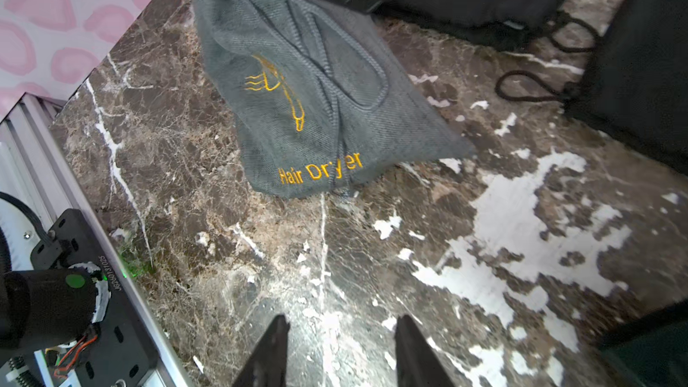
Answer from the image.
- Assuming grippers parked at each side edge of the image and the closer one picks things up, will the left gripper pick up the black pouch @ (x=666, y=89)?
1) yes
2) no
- 2
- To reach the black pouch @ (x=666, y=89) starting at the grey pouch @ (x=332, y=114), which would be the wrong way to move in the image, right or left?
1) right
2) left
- 2
